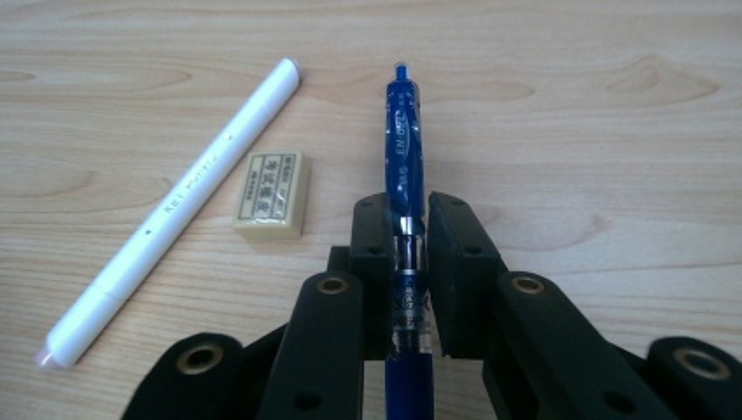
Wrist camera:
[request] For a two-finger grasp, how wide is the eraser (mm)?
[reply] about 24 millimetres
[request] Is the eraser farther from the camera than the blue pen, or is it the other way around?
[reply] the eraser
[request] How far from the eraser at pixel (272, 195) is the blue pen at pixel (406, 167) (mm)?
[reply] about 57 millimetres
